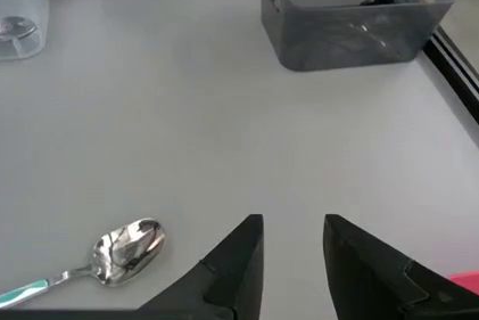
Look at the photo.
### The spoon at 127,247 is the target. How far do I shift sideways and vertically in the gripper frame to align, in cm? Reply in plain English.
The alignment correction needed for the spoon at 127,247 in the gripper frame is 11.3 cm to the left and 9.4 cm down.

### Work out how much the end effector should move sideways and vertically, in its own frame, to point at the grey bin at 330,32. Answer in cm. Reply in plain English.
To center the grey bin at 330,32 on the tool axis, the gripper moves 5.6 cm to the right and 5.4 cm up.

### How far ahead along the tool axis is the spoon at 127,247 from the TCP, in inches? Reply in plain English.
The gripper's remaining advance to be level with the spoon at 127,247 is 5.4 in.

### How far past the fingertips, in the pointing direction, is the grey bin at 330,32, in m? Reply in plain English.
The grey bin at 330,32 lies ahead of the gripper tips, along the gripper axis, by 0.314 m.

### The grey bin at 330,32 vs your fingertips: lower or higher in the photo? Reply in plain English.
In the photo, the grey bin at 330,32 appears higher than the fingertips.

